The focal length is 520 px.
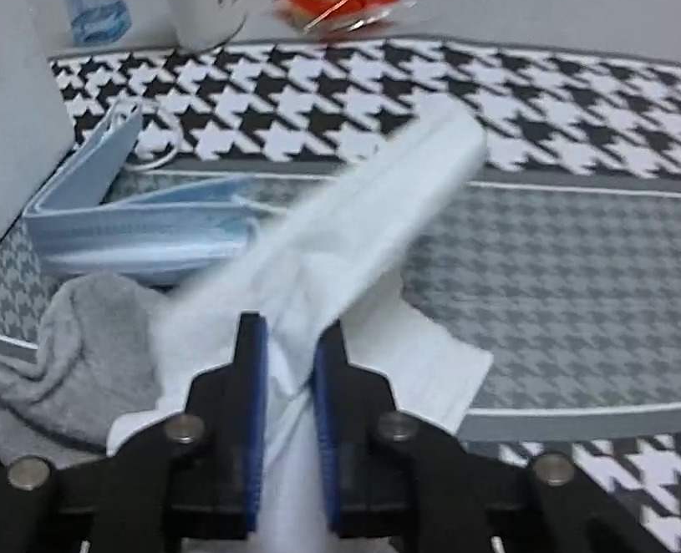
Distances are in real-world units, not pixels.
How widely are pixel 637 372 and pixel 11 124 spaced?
28.8 cm

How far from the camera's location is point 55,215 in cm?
16.1

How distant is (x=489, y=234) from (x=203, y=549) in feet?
0.519

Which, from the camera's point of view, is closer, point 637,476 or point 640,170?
point 637,476

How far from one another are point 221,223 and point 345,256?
0.238 feet

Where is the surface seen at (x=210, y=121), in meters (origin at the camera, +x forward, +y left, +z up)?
(0.259, 0.069, 0.082)

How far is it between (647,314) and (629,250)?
32mm

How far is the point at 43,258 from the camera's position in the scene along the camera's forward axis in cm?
17.3

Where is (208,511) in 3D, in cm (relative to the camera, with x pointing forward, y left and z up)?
(6.9, 1.8, -3.6)

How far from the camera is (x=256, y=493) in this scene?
73 millimetres

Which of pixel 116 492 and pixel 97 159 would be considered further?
pixel 97 159

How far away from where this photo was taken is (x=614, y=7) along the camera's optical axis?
328 mm

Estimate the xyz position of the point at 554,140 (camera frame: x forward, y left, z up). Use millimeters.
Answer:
(234, -108, 64)

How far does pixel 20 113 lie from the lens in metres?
0.206

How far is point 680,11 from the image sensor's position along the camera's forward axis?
32.9 cm

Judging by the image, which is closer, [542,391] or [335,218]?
[335,218]

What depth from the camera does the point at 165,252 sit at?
0.176 m

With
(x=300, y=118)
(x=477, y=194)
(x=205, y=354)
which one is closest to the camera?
(x=205, y=354)

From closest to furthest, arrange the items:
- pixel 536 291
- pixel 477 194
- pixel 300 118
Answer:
pixel 536 291
pixel 477 194
pixel 300 118

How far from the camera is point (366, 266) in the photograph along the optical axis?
0.117 m

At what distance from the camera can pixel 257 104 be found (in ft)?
0.872

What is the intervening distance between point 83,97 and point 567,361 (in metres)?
0.311

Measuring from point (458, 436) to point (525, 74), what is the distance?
216 mm
